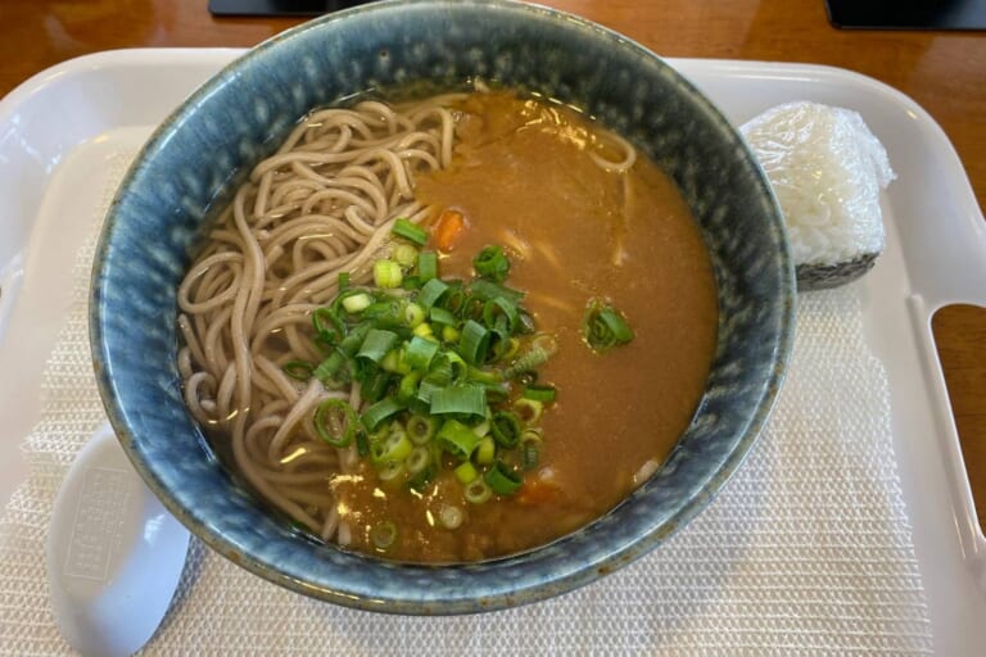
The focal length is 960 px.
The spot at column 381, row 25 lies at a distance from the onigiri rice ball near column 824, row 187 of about 7 inches.
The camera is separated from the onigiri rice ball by 14 inches.
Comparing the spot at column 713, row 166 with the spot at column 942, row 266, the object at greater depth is the spot at column 942, row 266.
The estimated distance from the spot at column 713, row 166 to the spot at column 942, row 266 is 5 inches.
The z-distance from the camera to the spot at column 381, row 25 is 13 inches.
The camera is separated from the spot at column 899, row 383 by 14 inches.
